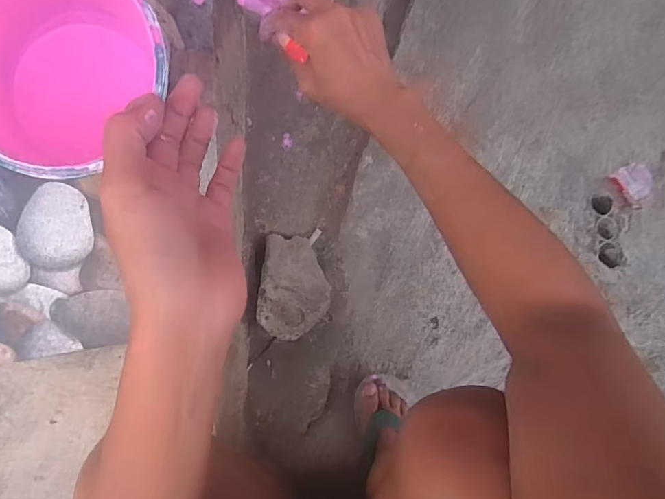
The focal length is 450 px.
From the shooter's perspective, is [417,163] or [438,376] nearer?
[417,163]

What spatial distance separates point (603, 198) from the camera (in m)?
0.830

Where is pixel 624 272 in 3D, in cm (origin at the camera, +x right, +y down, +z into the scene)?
(49.2, 4.2, 82.1)

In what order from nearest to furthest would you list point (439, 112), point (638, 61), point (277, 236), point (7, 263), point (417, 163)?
1. point (417, 163)
2. point (7, 263)
3. point (277, 236)
4. point (439, 112)
5. point (638, 61)

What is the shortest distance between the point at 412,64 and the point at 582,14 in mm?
307

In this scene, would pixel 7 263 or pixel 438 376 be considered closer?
pixel 7 263

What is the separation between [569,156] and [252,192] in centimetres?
52.2

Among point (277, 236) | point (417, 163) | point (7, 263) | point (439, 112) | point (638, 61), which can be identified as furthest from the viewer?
point (638, 61)

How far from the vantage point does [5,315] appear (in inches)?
18.71

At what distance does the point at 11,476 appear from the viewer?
19.38 inches

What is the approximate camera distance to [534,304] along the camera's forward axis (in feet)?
1.044

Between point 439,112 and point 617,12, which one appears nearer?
point 439,112

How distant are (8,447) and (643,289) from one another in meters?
0.979

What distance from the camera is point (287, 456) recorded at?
0.606m

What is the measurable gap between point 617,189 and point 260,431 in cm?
70.8

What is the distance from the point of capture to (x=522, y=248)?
0.332 meters

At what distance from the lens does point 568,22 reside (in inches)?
32.10

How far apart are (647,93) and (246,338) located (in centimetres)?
77.7

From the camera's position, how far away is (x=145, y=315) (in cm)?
18.8

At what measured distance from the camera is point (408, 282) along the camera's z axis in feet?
2.371

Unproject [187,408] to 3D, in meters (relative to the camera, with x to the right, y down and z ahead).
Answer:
(-0.070, 0.077, 0.209)

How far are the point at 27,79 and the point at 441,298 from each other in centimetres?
61.2

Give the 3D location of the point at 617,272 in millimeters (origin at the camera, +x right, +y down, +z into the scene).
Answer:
(479, 42, 819)
